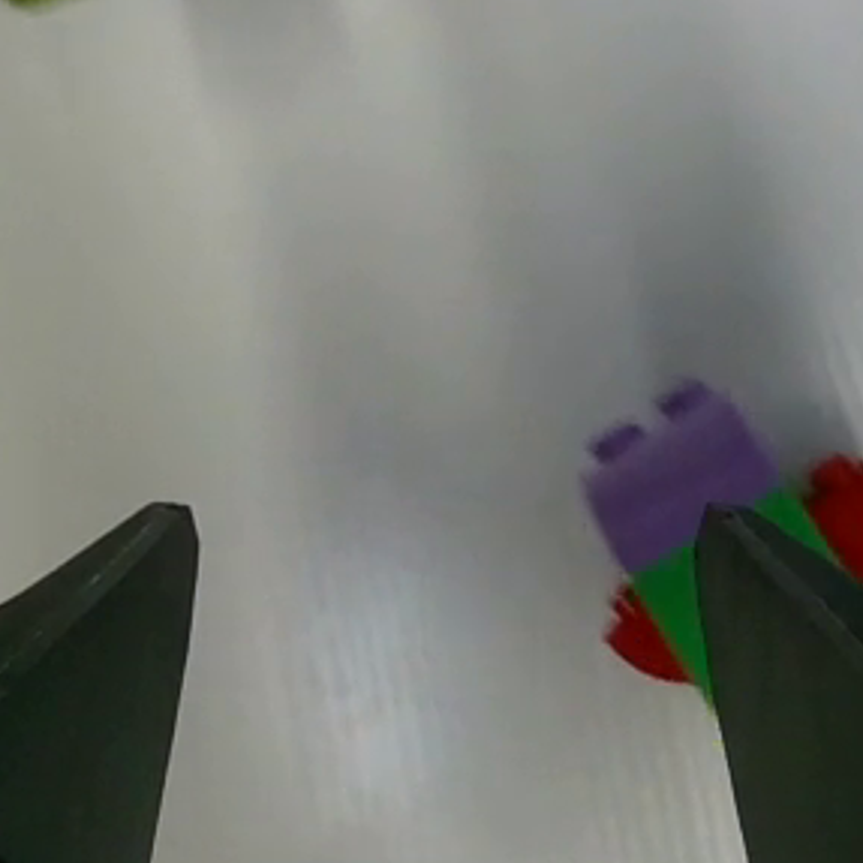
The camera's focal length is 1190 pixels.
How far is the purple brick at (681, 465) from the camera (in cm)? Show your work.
Real size ≈ 3.1 cm
Endpoints: (597, 517), (748, 424)
Size in the image = sqrt((748 - 597)^2 + (517 - 424)^2) = 177 px
Depth = focal length * real size / size in the image = 1190 * 3.1 / 177 = 20.8 cm
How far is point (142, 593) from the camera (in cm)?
12.6
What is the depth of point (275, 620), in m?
0.28
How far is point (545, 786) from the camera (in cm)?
26.7
